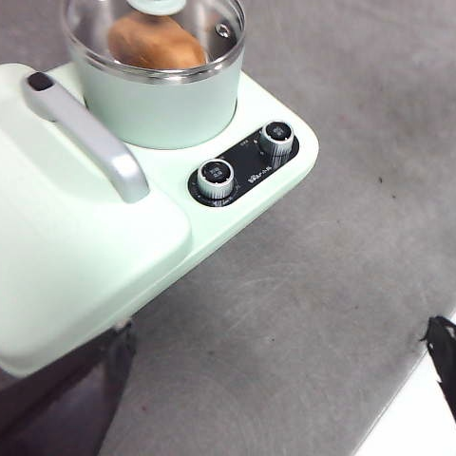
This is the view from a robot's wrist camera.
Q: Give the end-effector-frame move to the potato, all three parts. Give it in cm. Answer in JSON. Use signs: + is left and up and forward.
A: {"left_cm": 11.0, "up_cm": 9.0, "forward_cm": 30.3}
